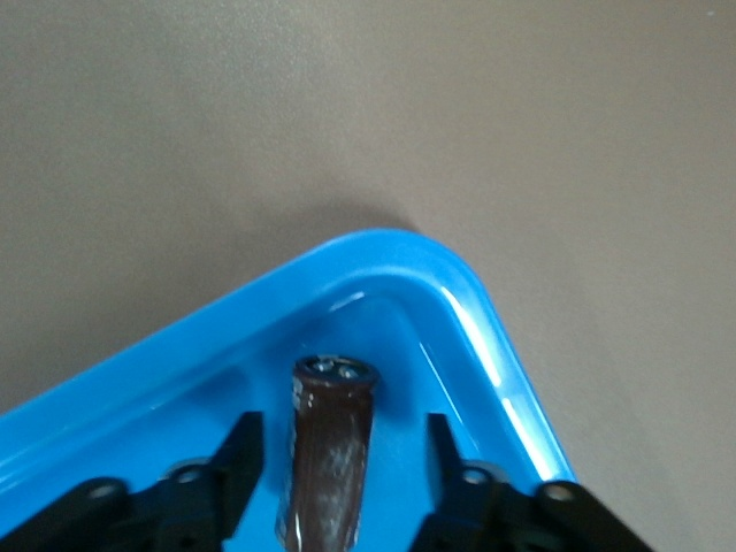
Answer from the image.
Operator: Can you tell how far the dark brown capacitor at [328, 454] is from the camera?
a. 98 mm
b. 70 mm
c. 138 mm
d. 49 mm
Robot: c.
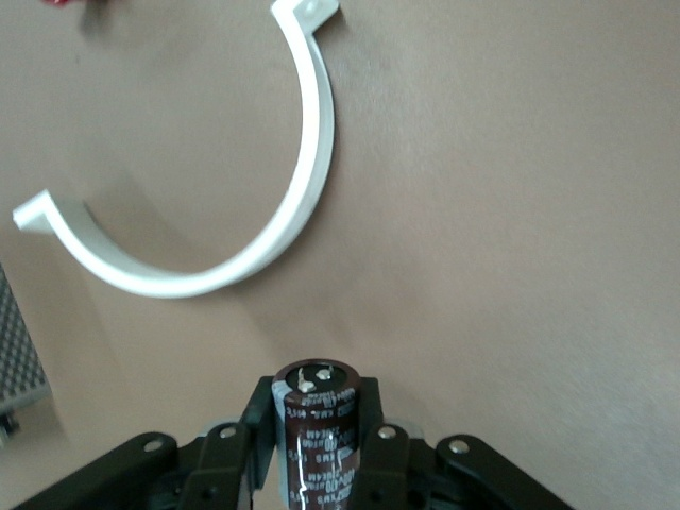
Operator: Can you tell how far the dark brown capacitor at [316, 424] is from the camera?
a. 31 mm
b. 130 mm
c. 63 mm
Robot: b.
